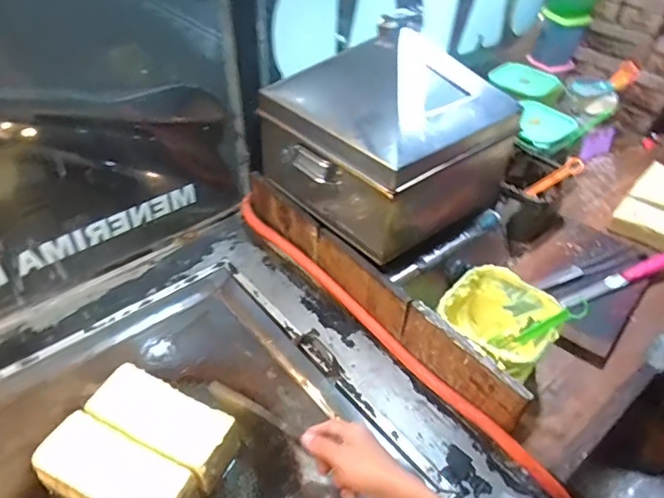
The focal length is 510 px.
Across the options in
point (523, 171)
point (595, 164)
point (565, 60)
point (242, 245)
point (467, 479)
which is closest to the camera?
point (467, 479)

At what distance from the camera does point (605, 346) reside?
783mm

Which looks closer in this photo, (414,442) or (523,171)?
(414,442)

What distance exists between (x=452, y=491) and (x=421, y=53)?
593mm

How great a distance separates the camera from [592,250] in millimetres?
967

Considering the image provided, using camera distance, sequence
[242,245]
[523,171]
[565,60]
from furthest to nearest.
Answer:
[565,60]
[523,171]
[242,245]

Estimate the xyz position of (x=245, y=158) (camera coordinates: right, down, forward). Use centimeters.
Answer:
(-16.0, -16.8, 94.7)

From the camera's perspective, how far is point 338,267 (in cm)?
83.0

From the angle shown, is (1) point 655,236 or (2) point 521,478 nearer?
(2) point 521,478

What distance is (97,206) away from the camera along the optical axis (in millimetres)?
1840

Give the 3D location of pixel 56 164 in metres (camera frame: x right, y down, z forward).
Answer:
(-0.933, -0.286, 1.738)

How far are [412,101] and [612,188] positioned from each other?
0.685 m

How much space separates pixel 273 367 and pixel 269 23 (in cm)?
55.0

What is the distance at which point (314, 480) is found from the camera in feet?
2.127

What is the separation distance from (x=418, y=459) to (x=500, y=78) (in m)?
0.972

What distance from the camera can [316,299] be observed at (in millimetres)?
862

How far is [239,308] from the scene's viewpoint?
0.858 m

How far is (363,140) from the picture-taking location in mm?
689

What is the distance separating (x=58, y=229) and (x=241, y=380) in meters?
1.357

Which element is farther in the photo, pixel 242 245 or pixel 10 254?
pixel 242 245

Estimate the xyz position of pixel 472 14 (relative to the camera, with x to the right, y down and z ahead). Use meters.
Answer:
(0.316, -0.526, 1.154)

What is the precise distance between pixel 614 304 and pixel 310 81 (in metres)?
0.601

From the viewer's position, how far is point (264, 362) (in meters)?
0.795
